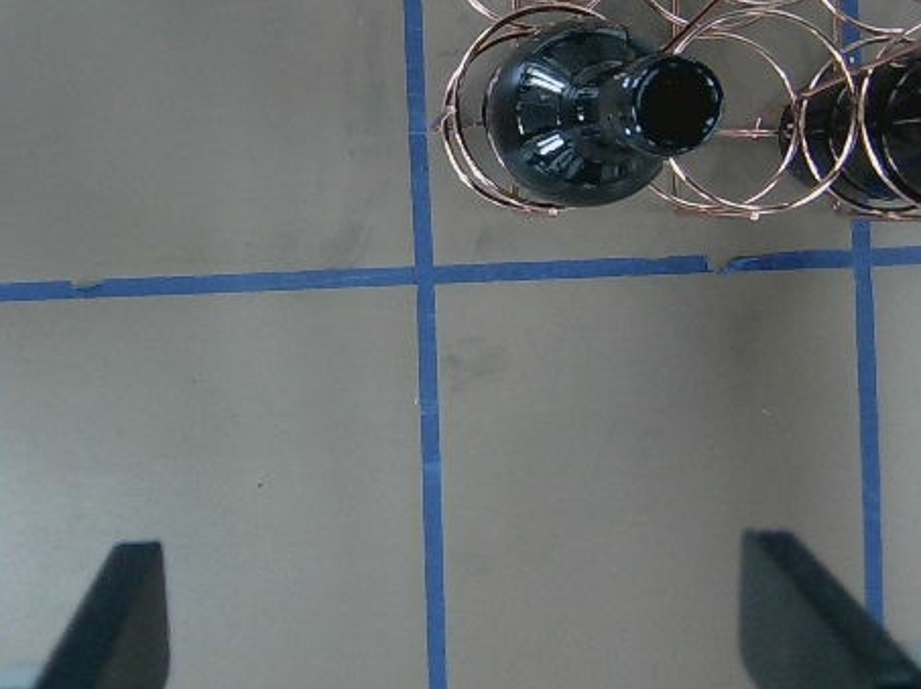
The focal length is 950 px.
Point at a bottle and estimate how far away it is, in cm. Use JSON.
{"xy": [586, 108], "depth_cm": 31.4}
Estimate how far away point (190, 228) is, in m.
0.51
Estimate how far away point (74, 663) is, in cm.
11.1
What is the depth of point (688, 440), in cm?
50.9
